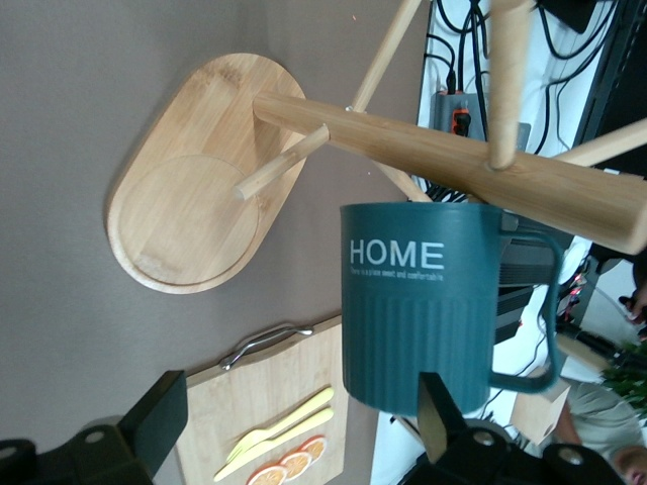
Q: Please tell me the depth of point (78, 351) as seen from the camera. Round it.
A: The z-distance from the camera to point (78, 351) is 33 centimeters.
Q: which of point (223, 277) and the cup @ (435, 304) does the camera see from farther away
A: In this photo, of point (223, 277) and the cup @ (435, 304), the more distant one is point (223, 277).
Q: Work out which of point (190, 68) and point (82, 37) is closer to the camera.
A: Of point (190, 68) and point (82, 37), the shallower in depth is point (82, 37).
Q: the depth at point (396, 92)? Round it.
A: Measured from the camera, point (396, 92) is 42 centimeters away.
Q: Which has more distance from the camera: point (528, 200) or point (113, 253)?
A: Of point (113, 253) and point (528, 200), the one with the larger depth is point (113, 253).
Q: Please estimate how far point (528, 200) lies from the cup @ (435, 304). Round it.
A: The Euclidean distance from point (528, 200) to the cup @ (435, 304) measures 6 centimeters.
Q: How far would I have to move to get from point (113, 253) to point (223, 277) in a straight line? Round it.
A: distance from point (113, 253) to point (223, 277) is roughly 10 centimeters
